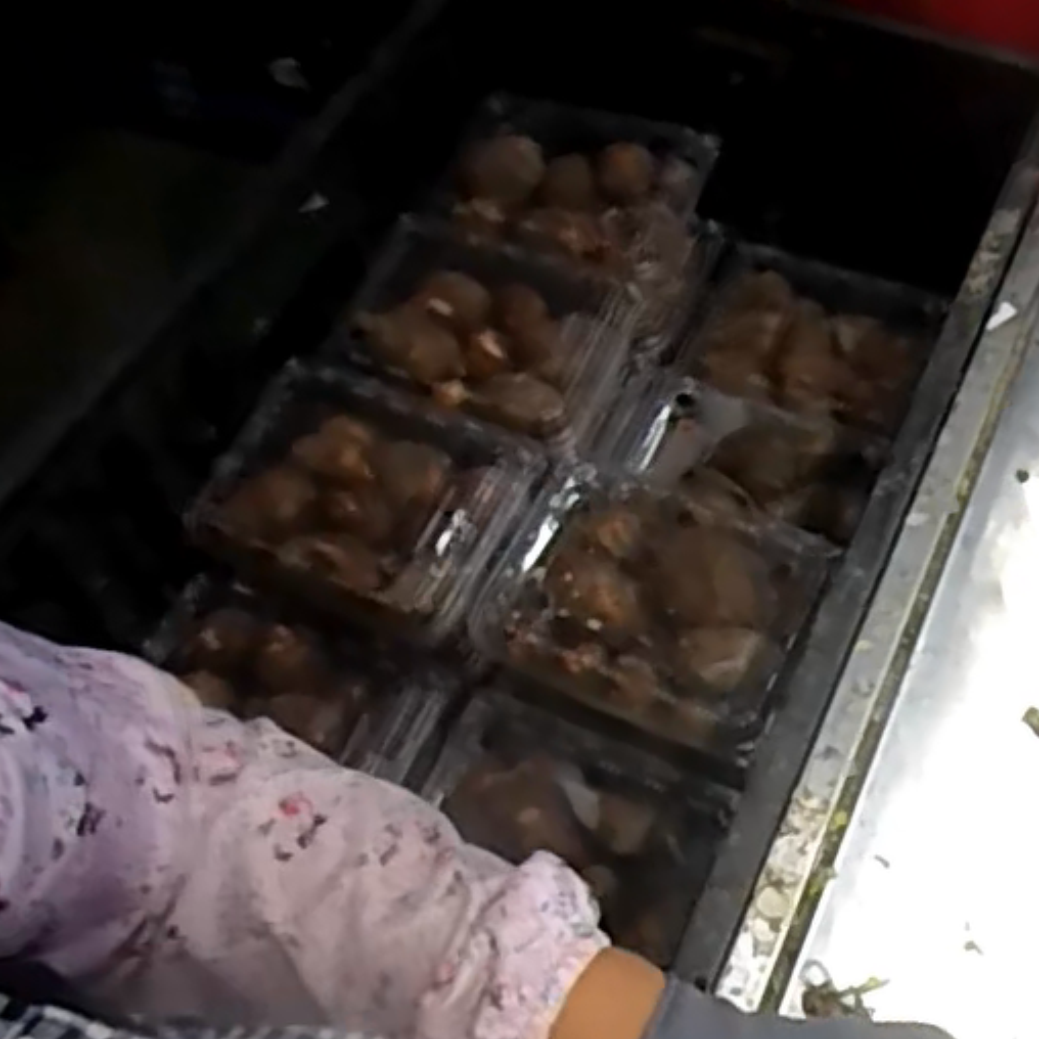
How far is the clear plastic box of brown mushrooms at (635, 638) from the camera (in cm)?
64.5
